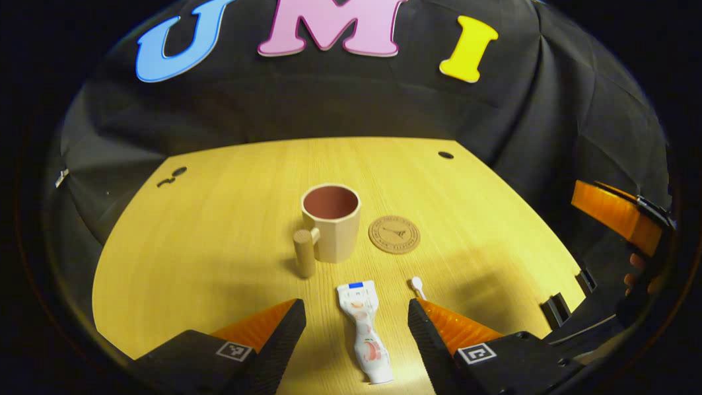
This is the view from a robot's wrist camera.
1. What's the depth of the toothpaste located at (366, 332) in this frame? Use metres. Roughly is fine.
It's roughly 0.20 metres from the lens.
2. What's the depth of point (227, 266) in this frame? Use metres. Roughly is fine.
It's roughly 0.27 metres from the lens.
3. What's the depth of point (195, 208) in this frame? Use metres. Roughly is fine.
It's roughly 0.36 metres from the lens.
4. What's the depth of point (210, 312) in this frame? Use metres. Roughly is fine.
It's roughly 0.21 metres from the lens.
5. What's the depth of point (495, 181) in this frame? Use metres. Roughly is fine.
It's roughly 0.52 metres from the lens.
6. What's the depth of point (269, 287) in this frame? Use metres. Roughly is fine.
It's roughly 0.26 metres from the lens.
